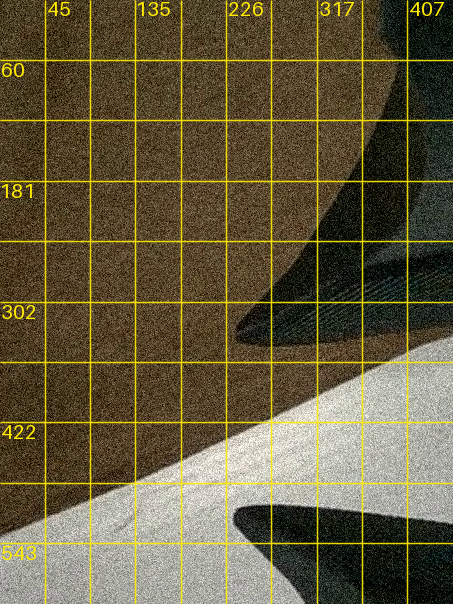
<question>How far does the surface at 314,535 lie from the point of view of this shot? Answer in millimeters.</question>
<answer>approx. 110 millimetres</answer>
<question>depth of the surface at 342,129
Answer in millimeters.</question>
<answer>approx. 260 millimetres</answer>
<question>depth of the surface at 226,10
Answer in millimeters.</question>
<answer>approx. 243 millimetres</answer>
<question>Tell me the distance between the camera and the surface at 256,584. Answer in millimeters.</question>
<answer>approx. 239 millimetres</answer>
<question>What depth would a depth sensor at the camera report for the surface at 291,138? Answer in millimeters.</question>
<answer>approx. 252 millimetres</answer>
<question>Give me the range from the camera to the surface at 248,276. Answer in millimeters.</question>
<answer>approx. 242 millimetres</answer>
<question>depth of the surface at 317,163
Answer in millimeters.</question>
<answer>approx. 255 millimetres</answer>
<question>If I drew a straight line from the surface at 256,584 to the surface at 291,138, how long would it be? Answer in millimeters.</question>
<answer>approx. 148 millimetres</answer>
